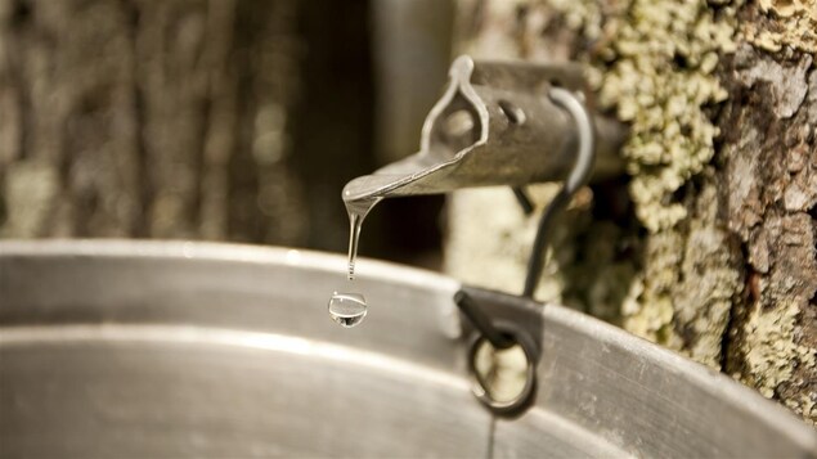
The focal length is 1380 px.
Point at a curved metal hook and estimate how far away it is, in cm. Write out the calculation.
Pixel: (569, 183)
Opposite edges: (530, 296), (582, 103)
Apparent size = √((582 - 530)² + (296 - 103)²) = 200 px
Physical size ≈ 3.4 cm
Distance from the camera = focal length · physical size / apparent size = 1380 · 3.4 / 200 = 23.5 cm
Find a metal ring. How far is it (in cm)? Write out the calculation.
Pixel: (529, 373)
Opposite edges: (501, 323), (508, 415)
Apparent size = √((508 - 501)² + (415 - 323)²) = 92 px
Physical size ≈ 1.5 cm
Distance from the camera = focal length · physical size / apparent size = 1380 · 1.5 / 92 = 22.5 cm
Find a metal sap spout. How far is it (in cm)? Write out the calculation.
Pixel: (494, 135)
Opposite edges: (345, 187), (589, 104)
Apparent size = √((589 - 345)² + (187 - 104)²) = 258 px
Physical size ≈ 4.3 cm
Distance from the camera = focal length · physical size / apparent size = 1380 · 4.3 / 258 = 23.0 cm
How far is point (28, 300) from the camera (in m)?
0.26
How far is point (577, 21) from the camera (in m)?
0.27
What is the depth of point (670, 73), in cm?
24.6
